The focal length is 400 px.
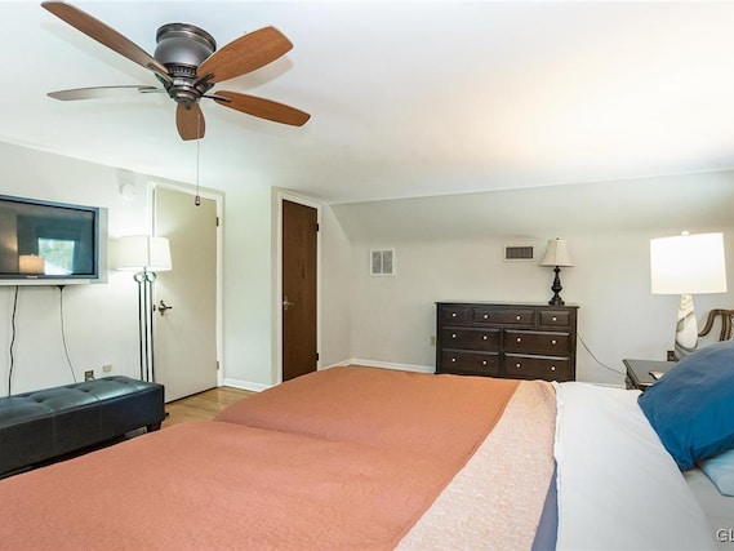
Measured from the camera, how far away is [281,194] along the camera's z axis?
4299mm

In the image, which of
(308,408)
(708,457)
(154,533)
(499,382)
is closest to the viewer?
(154,533)

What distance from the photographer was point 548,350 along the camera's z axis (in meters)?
4.28

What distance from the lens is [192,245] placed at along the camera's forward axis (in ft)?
13.3

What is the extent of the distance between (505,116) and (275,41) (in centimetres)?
158

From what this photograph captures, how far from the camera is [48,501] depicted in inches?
39.1

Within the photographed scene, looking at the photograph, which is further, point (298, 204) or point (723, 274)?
point (298, 204)

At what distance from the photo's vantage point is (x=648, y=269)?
4380 millimetres

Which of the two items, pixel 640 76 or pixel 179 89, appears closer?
pixel 179 89

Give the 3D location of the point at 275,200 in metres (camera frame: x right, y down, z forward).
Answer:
(-0.97, -0.79, 4.19)

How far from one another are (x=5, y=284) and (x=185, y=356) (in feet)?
5.48

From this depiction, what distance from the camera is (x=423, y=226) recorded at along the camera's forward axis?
5017mm

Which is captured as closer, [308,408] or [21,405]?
[308,408]

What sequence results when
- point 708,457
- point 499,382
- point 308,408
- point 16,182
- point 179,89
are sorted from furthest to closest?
point 16,182 > point 499,382 > point 308,408 > point 179,89 > point 708,457

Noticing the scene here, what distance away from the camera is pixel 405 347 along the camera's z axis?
5.36 meters

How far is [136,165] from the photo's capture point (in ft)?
11.3

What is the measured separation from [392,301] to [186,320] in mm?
2608

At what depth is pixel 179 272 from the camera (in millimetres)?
3943

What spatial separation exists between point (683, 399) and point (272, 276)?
137 inches

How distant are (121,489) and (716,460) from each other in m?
1.70

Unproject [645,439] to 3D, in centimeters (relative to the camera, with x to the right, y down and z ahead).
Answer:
(87, 51, 130)

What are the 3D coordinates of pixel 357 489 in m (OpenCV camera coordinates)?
(-0.03, 0.58, 1.09)

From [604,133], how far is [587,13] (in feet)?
4.72
